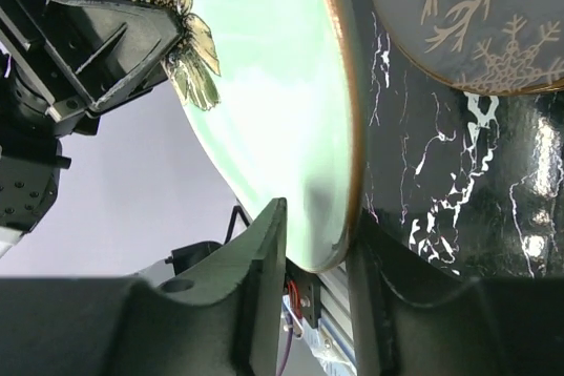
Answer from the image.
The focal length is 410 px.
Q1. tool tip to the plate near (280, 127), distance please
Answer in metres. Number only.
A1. 0.033

